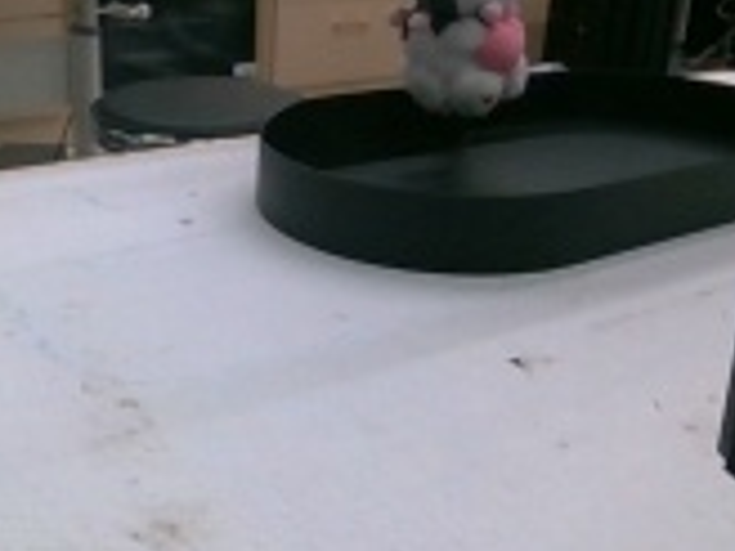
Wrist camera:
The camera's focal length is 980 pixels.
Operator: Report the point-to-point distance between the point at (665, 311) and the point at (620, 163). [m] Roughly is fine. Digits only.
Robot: 0.18
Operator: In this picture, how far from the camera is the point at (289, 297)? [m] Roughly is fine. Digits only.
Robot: 0.36
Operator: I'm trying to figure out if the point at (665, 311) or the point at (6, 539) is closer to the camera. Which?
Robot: point at (6, 539)
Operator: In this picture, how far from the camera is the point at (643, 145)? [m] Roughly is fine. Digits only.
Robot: 0.57
